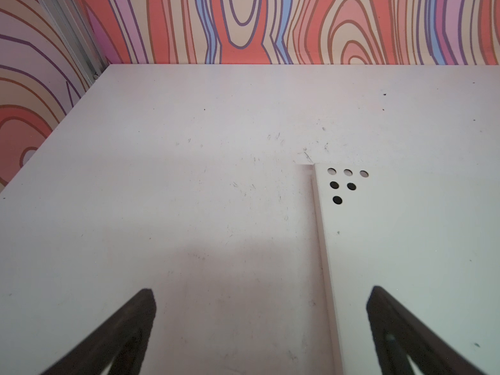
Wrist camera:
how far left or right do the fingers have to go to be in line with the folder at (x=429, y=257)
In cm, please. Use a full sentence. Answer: The TCP must translate sideways to align with the folder at (x=429, y=257), by 13.5 cm right.
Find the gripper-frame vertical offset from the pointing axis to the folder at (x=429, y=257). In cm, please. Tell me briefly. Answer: Go 3.7 cm down.
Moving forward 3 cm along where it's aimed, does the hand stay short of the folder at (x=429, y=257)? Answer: Yes.
